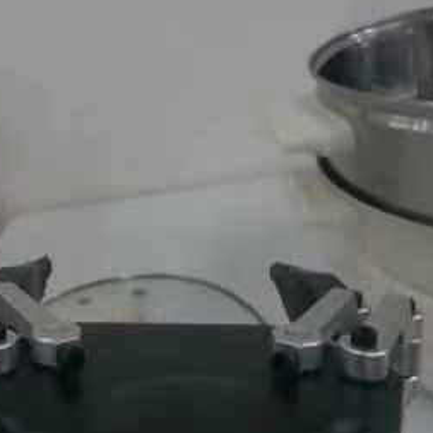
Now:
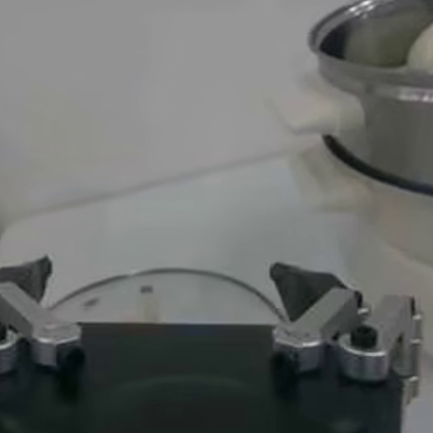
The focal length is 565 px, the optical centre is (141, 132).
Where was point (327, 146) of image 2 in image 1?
[320, 167]
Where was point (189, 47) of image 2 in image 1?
[199, 60]
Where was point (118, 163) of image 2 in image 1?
[122, 169]
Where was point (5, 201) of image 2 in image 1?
[10, 197]
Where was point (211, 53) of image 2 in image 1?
[220, 69]
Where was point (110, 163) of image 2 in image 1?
[114, 168]
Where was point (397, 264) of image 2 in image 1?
[380, 285]
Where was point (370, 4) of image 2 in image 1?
[372, 32]
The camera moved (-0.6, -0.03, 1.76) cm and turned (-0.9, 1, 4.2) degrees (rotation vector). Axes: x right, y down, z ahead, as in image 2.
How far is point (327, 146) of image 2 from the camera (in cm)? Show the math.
In image 1: (320, 167)
Lens distortion: small
Without the rotation = (320, 167) rotated by (0.9, -1, -4.2) degrees = (311, 145)
Shift in x = 311 - 327 = -16 px
Pixels from centre = 311 - 141 = 170 px
Depth = (focal length × move right - pixels from centre × move ahead) / shift = (565 × (-0.6) - 170 × 1.76) / (-16) = (-339 - 299.2) / (-16) = -638.2 / (-16) = 39.9 cm
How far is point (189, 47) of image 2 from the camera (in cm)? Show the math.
In image 1: (199, 60)
Lens distortion: small
Without the rotation = (199, 60) rotated by (0.9, -1, -4.2) degrees = (183, 47)
Shift in x = 183 - 189 = -6 px, too small to triangulate
Estimated depth ≈ 70.6 cm
